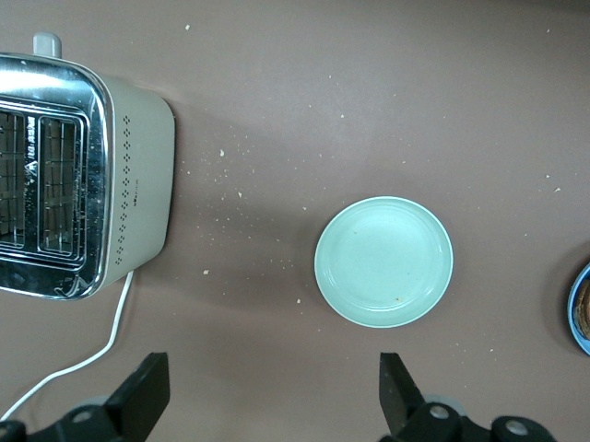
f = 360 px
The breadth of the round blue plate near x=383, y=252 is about 20.1 centimeters.
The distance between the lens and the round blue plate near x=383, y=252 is 53.4 centimeters.
